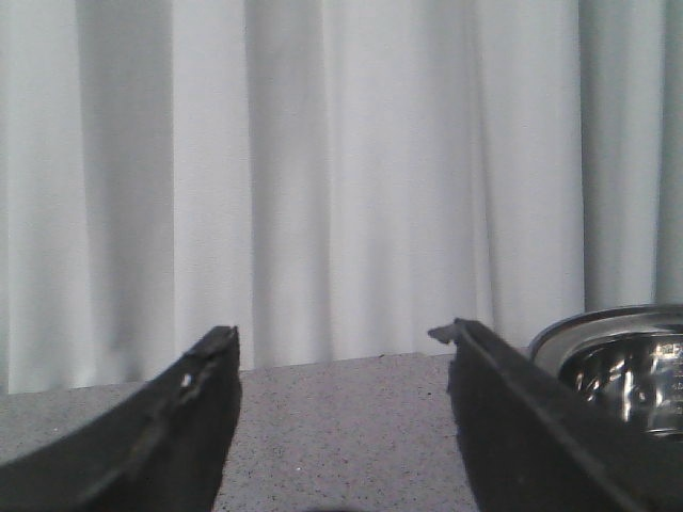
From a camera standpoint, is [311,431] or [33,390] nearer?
[311,431]

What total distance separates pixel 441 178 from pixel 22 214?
462 millimetres

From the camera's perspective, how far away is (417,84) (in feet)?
1.920

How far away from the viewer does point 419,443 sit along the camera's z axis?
0.464m

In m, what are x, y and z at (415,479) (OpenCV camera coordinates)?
(0.058, 0.192, 0.415)

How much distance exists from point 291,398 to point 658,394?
0.338m

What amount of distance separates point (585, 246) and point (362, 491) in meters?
0.435

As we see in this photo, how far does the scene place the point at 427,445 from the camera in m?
0.460

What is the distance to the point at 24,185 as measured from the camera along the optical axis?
569 millimetres

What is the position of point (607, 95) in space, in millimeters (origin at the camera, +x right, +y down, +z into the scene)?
(317, -166, 633)

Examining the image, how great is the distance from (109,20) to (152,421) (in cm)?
58.9

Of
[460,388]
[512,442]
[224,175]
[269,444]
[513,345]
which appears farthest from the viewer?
[513,345]

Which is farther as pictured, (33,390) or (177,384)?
(33,390)

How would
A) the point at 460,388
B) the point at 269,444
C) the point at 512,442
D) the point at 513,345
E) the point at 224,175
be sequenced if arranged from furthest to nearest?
the point at 513,345
the point at 224,175
the point at 269,444
the point at 460,388
the point at 512,442

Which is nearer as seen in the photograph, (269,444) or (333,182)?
(269,444)

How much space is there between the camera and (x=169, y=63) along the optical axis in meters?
0.582

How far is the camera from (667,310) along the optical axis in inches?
14.70

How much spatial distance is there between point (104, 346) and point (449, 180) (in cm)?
43.9

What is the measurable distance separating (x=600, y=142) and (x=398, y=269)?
291mm

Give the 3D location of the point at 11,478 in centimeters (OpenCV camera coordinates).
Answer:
(-3.9, 2.8, 6.2)

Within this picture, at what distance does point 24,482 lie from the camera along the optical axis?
0.061 meters

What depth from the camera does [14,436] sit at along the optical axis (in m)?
0.512

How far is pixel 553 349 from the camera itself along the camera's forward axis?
330 millimetres
